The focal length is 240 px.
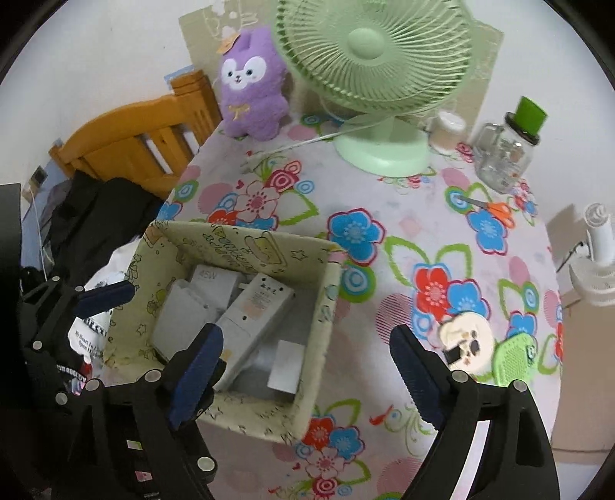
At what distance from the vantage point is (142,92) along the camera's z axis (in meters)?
0.375

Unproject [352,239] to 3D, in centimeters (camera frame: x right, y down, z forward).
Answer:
(5.8, -2.9, 29.0)

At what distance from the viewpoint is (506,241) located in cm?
27.1

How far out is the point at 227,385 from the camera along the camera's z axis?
0.183m

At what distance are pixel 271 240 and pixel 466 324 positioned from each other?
0.774 ft

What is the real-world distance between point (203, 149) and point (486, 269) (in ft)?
1.757

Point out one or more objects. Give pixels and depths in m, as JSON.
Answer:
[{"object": "flowered tablecloth", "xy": [404, 231], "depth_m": 0.290}]

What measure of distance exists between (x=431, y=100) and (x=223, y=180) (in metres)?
0.324

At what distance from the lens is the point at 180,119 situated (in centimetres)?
42.3

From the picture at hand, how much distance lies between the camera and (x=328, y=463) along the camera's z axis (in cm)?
18.2

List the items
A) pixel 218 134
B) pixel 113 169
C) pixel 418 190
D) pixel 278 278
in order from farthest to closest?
pixel 113 169, pixel 218 134, pixel 418 190, pixel 278 278

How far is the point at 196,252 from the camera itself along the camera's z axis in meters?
0.239

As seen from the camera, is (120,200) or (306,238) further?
(120,200)

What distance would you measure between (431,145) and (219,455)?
580 millimetres

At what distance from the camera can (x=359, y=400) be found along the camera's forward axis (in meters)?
0.211

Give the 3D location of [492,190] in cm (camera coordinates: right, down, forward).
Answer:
(33.7, -13.1, 31.5)

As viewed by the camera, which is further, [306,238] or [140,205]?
[140,205]

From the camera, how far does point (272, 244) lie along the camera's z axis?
0.637 feet
